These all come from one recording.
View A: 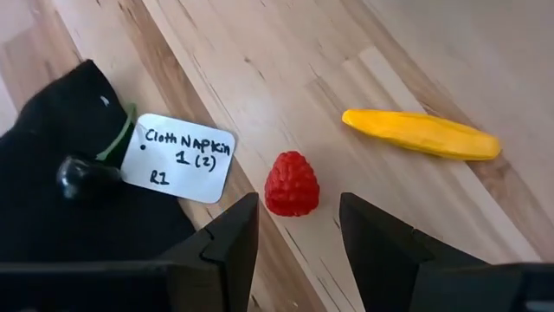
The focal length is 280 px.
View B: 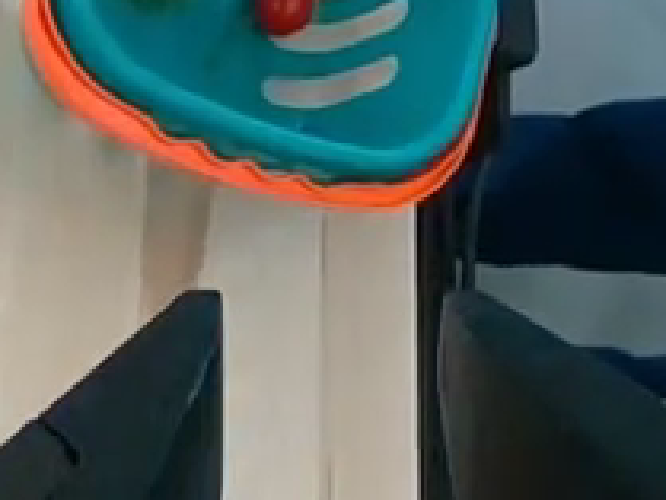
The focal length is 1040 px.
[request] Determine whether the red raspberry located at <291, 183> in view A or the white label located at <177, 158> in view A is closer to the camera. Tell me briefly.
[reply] The red raspberry, by the look of it.
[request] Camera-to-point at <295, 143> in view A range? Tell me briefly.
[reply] I'd say 0.135 m.
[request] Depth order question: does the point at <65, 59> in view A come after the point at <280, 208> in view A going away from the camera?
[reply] yes
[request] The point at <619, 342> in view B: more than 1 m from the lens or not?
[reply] yes
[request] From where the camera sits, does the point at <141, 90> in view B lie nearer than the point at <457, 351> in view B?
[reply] no
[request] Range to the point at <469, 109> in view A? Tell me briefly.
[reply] Its depth is about 0.131 m.
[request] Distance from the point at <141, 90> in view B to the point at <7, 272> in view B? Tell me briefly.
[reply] I'd say 0.102 m.
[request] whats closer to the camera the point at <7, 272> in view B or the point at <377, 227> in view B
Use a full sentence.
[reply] The point at <7, 272> in view B is nearer the lens.
